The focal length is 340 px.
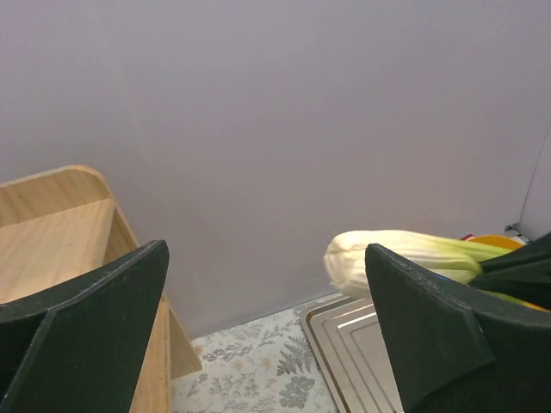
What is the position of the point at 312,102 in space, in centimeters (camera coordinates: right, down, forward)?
(7.3, -17.9, 56.4)

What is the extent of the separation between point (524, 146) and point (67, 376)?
36.51 inches

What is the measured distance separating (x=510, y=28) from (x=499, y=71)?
7.2 centimetres

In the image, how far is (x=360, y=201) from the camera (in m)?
0.701

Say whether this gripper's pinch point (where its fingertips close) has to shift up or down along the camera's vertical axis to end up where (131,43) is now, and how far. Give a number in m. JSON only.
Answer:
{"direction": "up", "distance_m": 0.242}

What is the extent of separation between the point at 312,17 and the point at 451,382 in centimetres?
52.9

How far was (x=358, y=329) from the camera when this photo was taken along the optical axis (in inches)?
27.56

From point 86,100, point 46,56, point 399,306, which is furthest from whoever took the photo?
point 86,100

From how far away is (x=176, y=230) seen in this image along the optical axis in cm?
62.0

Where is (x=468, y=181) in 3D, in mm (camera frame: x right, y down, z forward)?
(451, -64, 755)

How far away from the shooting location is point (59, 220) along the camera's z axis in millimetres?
403

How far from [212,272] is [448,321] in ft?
2.092

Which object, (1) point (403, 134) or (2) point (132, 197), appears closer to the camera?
(2) point (132, 197)

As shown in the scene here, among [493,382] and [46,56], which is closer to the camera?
[493,382]

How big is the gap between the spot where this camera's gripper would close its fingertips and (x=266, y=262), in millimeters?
574

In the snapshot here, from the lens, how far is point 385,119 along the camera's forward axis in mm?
618

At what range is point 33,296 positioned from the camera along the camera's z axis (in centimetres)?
8.6

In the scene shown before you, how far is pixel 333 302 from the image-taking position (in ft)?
2.504

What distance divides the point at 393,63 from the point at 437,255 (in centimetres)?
40.4

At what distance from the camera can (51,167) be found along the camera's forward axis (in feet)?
1.657

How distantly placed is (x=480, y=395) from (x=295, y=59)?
1.723 ft

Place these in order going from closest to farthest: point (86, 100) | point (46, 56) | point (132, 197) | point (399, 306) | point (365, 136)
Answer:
point (399, 306), point (46, 56), point (86, 100), point (132, 197), point (365, 136)

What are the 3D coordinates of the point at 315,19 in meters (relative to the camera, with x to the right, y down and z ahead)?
(0.070, -0.283, 0.498)

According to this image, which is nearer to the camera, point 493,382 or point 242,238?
point 493,382

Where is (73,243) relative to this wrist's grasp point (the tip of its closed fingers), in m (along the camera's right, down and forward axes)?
(-0.207, 0.018, 0.208)

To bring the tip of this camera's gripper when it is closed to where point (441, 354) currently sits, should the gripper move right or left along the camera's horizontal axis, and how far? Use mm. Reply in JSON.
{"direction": "right", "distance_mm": 45}

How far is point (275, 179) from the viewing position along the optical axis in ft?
2.036
